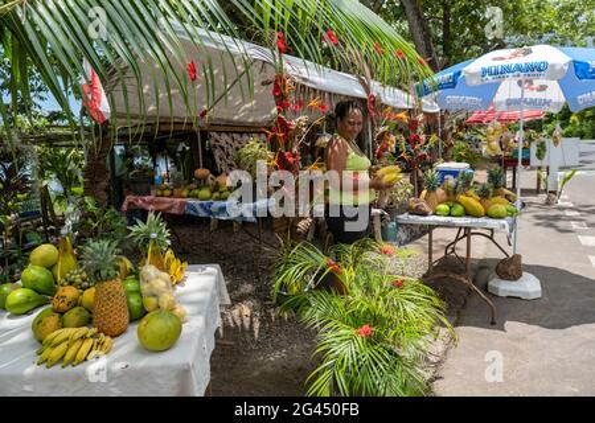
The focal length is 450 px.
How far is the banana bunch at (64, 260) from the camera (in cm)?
256.6
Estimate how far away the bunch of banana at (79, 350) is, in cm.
194.5
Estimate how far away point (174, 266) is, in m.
2.869
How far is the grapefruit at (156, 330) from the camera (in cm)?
194.4
